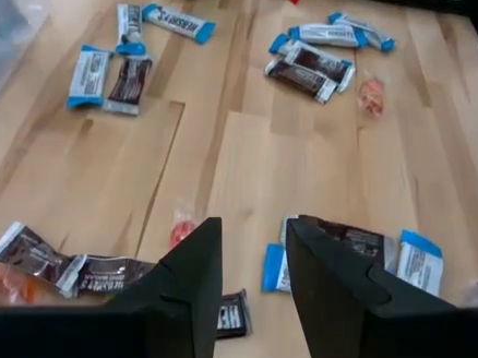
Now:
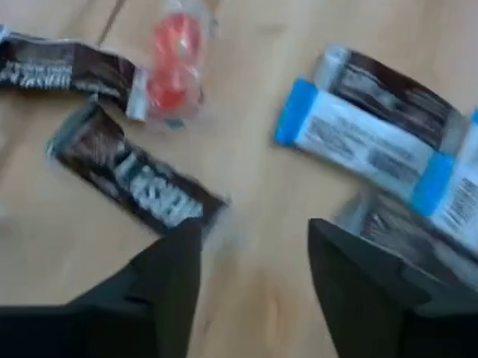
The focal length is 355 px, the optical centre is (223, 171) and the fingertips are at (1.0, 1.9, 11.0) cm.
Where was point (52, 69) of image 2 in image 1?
[112, 277]
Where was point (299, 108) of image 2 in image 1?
[274, 264]
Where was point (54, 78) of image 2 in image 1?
[113, 283]
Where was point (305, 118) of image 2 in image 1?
[279, 270]
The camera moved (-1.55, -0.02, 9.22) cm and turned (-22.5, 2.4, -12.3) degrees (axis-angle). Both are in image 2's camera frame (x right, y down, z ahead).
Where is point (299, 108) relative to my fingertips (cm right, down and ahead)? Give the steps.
Match in image 1: (274, 264)
Lens distortion: small
Corrected for the turn = (274, 264) rotated by (22.5, -2.4, 12.3) degrees = (252, 130)
Parallax in x = 252 − 299 = -47 px
Pixels from centre = 252 − 223 = 29 px
Depth = (focal length × move right − pixels from centre × move ahead) / parallax = (355 × (-1.55) − 29 × 9.22) / (-47) = (-550.25 − 267.38) / (-47) = -817.63 / (-47) = 17.4 cm
Right of the camera = (x − centre x) × depth / focal length = (299 − 223) × 17.4 / 355 = 3.7 cm
Down from the camera = (y − centre y) × depth / focal length = (108 − 171) × 17.4 / 355 = -3.1 cm
From the fingertips = (right, down, depth) − fingertips = (3.7, -3.1, 17.4) − (1.0, 1.9, 11.0) = (2.7, -5.0, 6.4) cm
Between the fingers? no
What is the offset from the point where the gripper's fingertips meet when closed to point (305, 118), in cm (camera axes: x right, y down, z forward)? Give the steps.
Match in image 1: (279, 270)
Lens distortion: small
Corrected for the turn = (279, 270) rotated by (22.5, -2.4, 12.3) degrees = (255, 136)
Parallax in x = 255 − 305 = -50 px
Pixels from centre = 255 − 223 = 32 px
Depth = (focal length × move right − pixels from centre × move ahead) / parallax = (355 × (-1.55) − 32 × 9.22) / (-50) = (-550.25 − 295.04) / (-50) = -845.29 / (-50) = 16.9 cm
Right of the camera = (x − centre x) × depth / focal length = (305 − 223) × 16.9 / 355 = 3.9 cm
Down from the camera = (y − centre y) × depth / focal length = (118 − 171) × 16.9 / 355 = -2.5 cm
From the fingertips = (right, down, depth) − fingertips = (3.9, -2.5, 16.9) − (1.0, 1.9, 11.0) = (2.9, -4.4, 5.9) cm
Between the fingers? no
